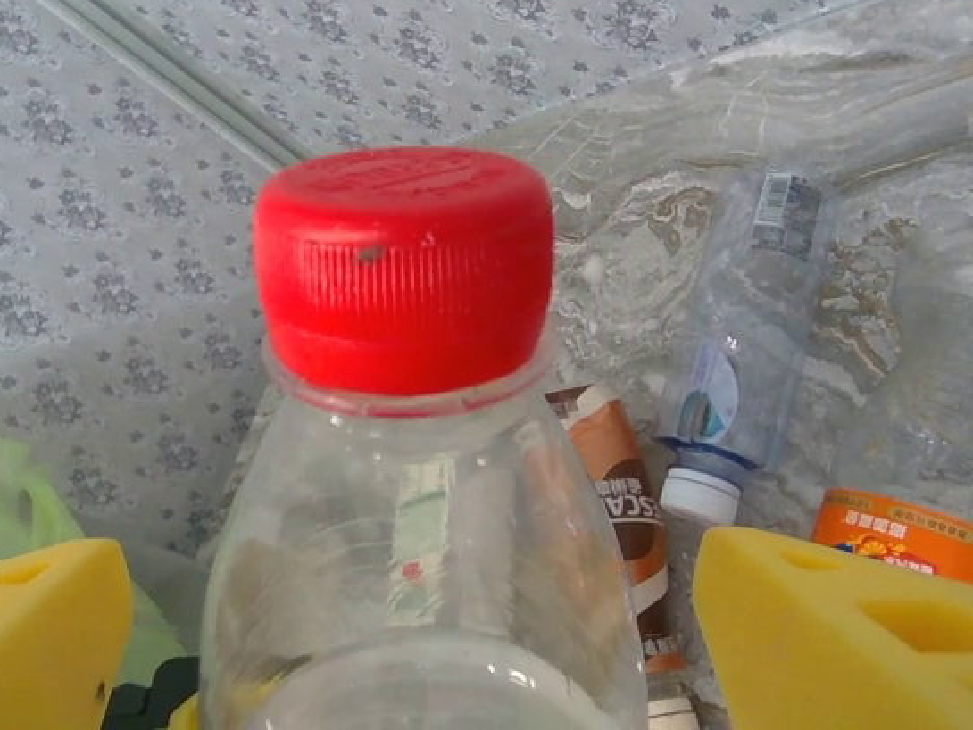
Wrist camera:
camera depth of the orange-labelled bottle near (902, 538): 22.2 centimetres
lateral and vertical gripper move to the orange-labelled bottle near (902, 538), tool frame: Right 16.0 centimetres, down 9.2 centimetres
